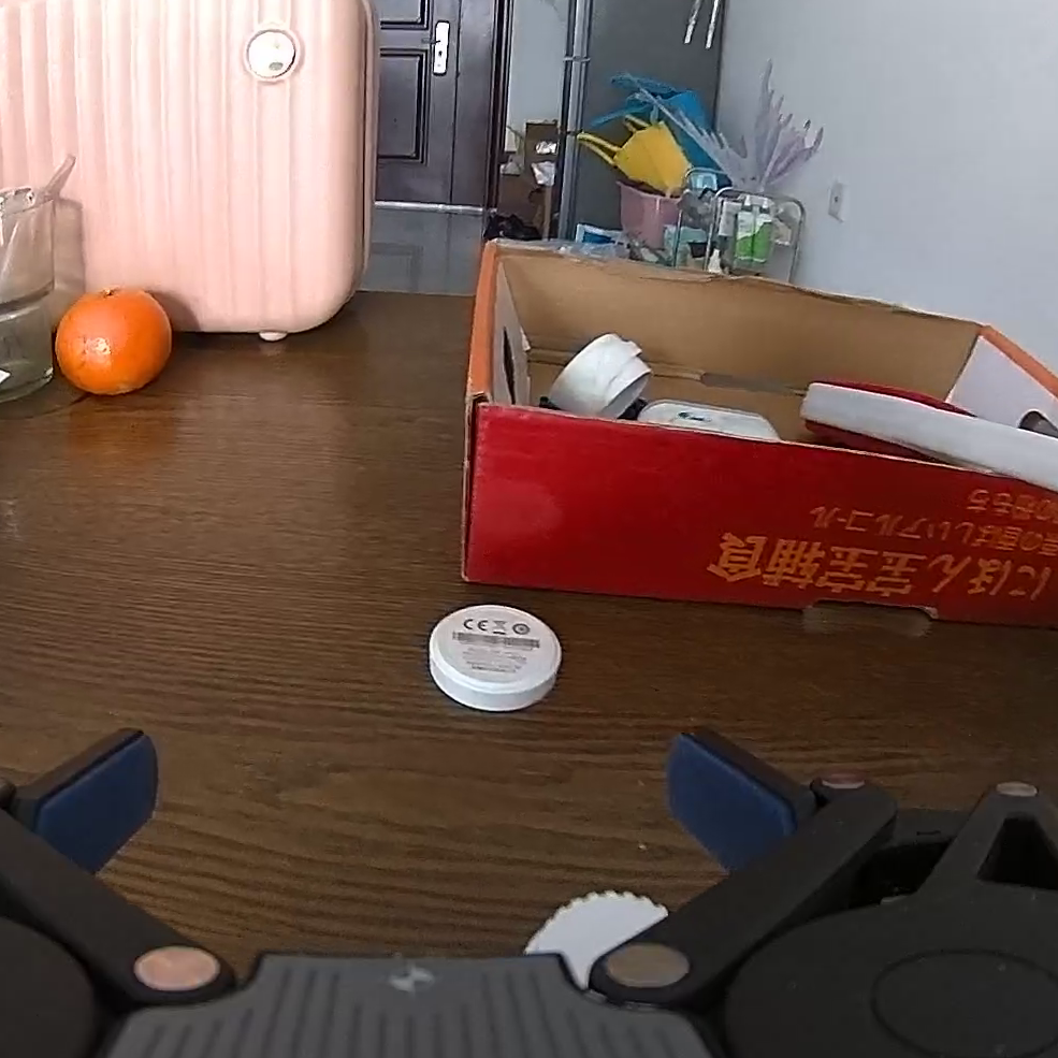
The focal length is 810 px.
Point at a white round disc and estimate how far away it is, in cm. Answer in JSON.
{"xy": [495, 656], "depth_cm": 24.1}
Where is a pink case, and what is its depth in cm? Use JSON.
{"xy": [140, 143], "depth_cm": 39.4}
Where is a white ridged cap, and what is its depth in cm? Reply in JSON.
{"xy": [592, 929], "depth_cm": 15.7}
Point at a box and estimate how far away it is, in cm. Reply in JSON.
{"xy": [742, 532], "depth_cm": 25.6}
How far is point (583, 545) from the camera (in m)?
0.267
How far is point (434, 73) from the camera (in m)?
4.015
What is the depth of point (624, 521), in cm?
25.9
